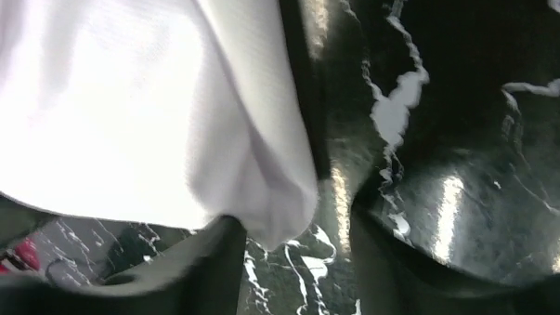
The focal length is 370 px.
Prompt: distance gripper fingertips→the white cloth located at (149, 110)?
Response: 2.7 in

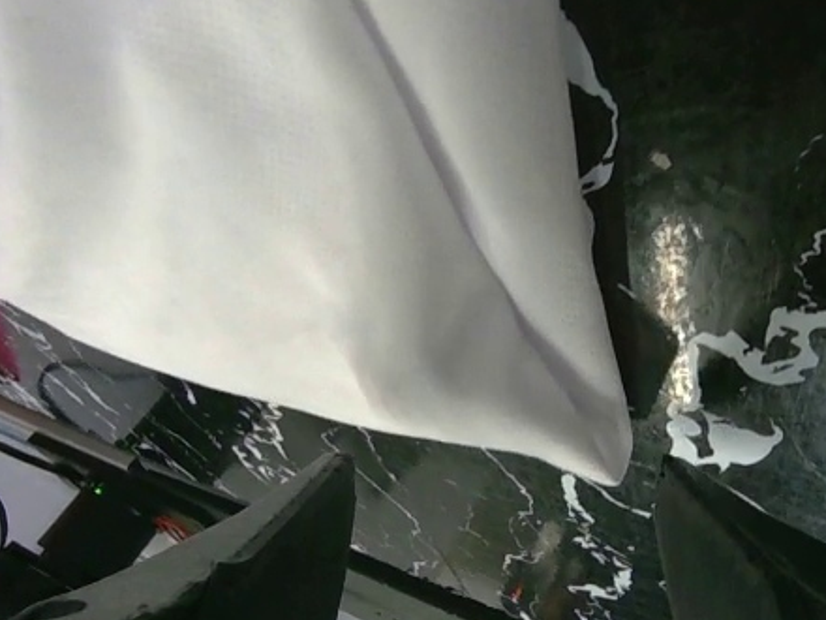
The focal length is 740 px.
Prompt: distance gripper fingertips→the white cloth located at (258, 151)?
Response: 2.9 in

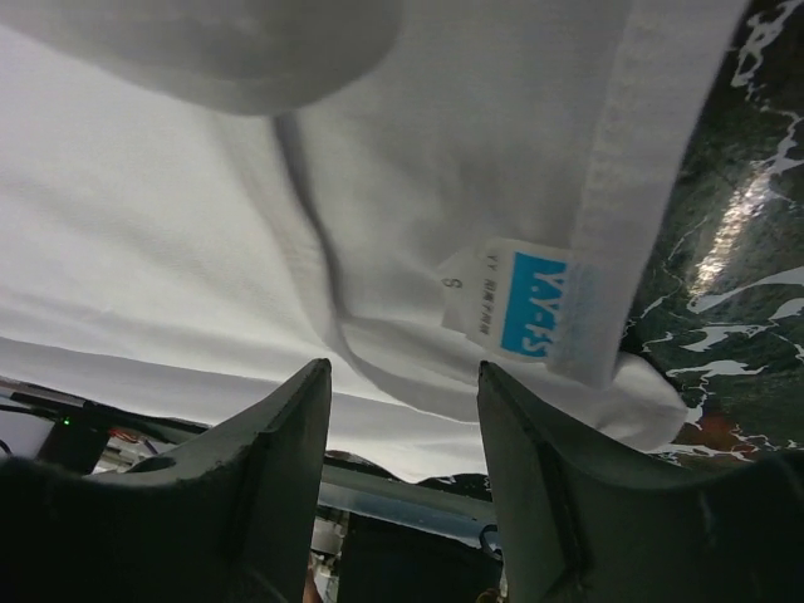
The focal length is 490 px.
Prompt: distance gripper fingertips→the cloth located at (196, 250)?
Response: 2.8 in

